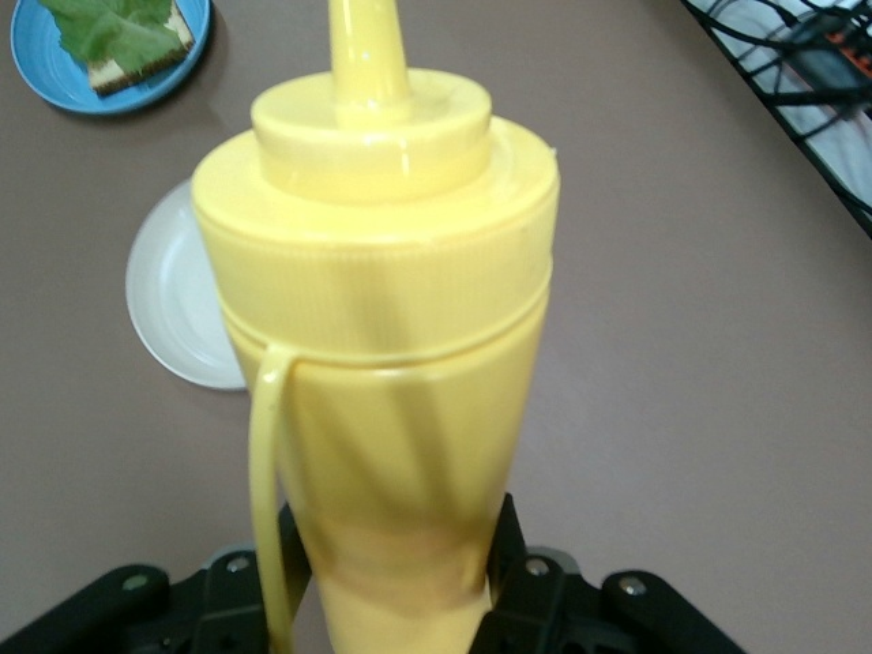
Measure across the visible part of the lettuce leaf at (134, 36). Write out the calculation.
Physical span ≈ 11.1 cm
Opposite edges: (61, 36), (177, 36)
Span in the image = 177 − 61 = 116 px
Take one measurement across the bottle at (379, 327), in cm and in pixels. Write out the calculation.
Physical span ≈ 5.0 cm
Opposite edges: (228, 327), (540, 327)
Span in the image = 540 − 228 = 312 px
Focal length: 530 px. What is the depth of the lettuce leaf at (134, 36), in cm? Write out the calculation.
Distance = focal length × physical span ÷ span in the image = 530 × 11.1 ÷ 116 = 50.7 cm
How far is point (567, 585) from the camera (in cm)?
11.2
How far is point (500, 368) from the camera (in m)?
0.085
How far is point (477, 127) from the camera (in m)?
0.076
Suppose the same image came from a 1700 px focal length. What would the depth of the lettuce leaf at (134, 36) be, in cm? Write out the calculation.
Distance = focal length × physical span ÷ span in the image = 1700 × 11.1 ÷ 116 = 162.7 cm
